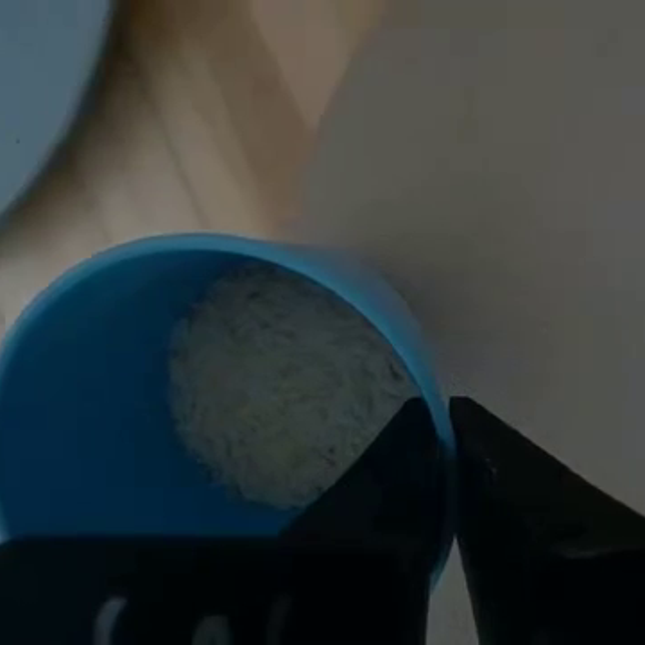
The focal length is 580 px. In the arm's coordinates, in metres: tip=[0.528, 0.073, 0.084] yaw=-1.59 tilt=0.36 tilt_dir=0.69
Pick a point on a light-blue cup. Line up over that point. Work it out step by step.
Light-blue cup: pixel (92, 473)
Spot straight below the gripper: (486, 371)
Offset right in the picture ≈ -0.072 m
Offset up in the picture ≈ -0.011 m
Picture right, in the arm's axes = (cos(yaw), sin(yaw)) = (cos(-1.59), sin(-1.59)) = (-0.019, -1.000)
Picture up, in the arm's axes = (-sin(yaw), cos(yaw)) = (1.000, -0.019)
Move = offset right × picture right + offset up × picture up = -0.072 × (-0.019, -1.000) + (-0.011) × (1.000, -0.019) = (-0.010, 0.072) m
Target = tip + move = (0.528, 0.073) + (-0.010, 0.072) = (0.518, 0.145) m
Distance to move = √((-0.010)² + 0.072²) = 0.073 m
Lined up to begin with (within 0.02 m)? 0.073 ≥ 0.02, so no
